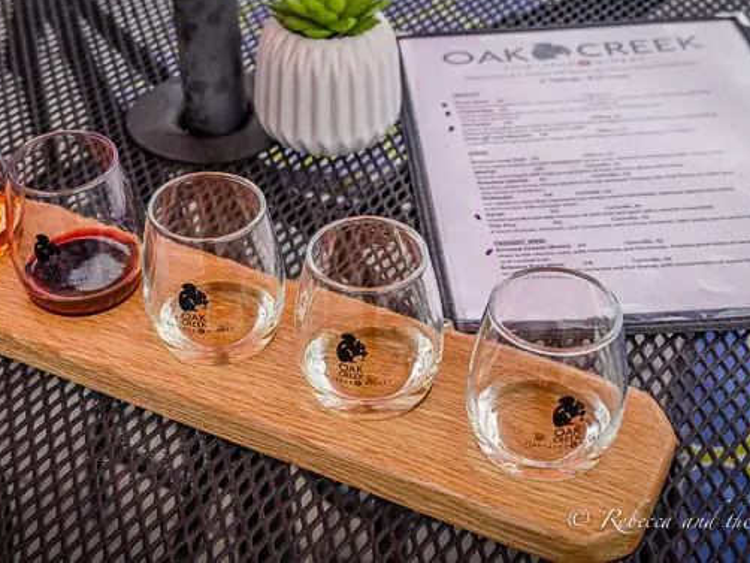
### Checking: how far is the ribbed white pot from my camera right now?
86.1 cm

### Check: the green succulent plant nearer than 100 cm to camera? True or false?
True

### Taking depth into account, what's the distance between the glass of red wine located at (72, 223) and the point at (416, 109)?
25.3 cm

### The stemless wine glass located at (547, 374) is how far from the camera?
71.6 cm

